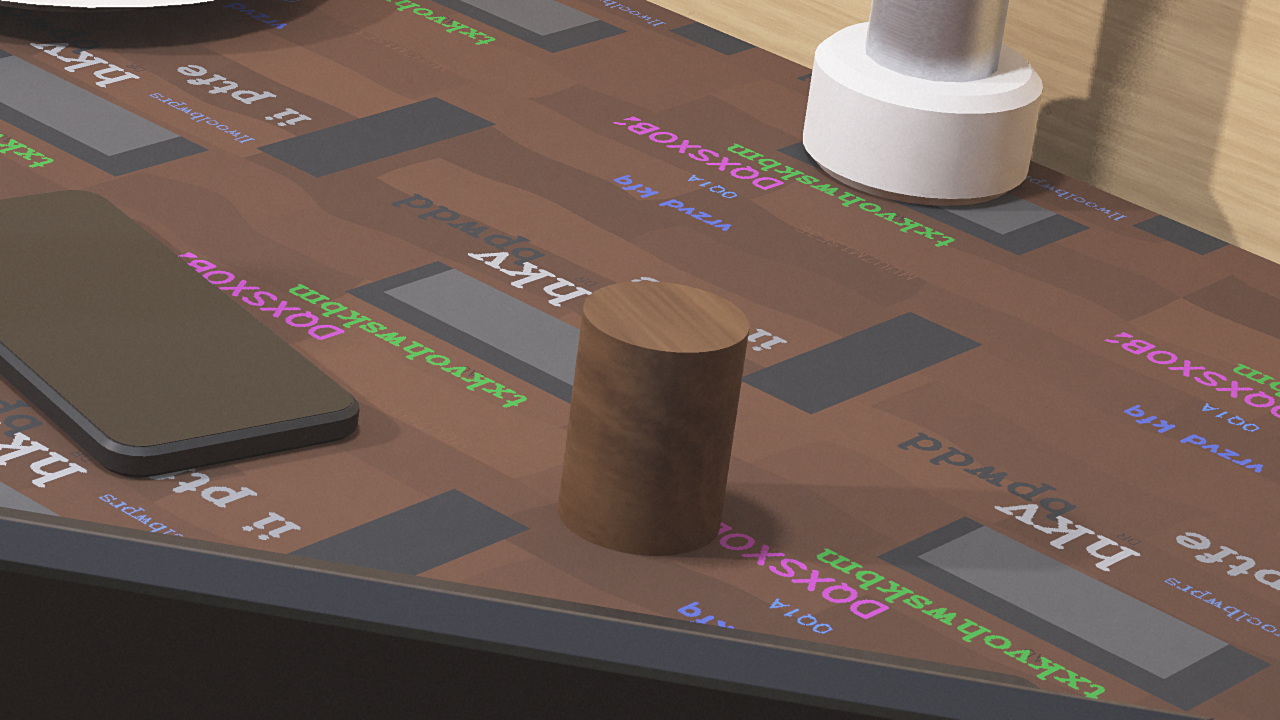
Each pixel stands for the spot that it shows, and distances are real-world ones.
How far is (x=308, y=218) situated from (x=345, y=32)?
0.149 m

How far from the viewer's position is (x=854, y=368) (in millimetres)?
1071

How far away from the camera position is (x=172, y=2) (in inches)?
47.69

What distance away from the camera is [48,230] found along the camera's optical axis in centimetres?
106.8

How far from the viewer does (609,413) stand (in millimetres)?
947

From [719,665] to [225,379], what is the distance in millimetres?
495

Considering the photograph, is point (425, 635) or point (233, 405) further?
point (233, 405)

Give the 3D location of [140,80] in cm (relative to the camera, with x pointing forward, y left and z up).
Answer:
(119.5, 14.9, 8.3)

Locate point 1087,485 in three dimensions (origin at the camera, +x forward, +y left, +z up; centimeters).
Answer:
(102.3, -11.4, -3.2)

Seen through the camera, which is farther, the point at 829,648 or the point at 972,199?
the point at 972,199

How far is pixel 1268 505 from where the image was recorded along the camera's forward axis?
1.026 meters

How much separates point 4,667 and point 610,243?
591mm

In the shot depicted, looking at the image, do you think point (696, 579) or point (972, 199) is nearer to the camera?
point (696, 579)

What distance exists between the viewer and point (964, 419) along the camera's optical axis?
1.050 metres

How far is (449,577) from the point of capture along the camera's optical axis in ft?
3.074

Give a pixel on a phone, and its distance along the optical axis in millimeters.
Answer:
(146, 347), 1010 millimeters

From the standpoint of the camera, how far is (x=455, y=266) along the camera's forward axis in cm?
109.9

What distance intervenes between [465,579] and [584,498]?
0.130ft
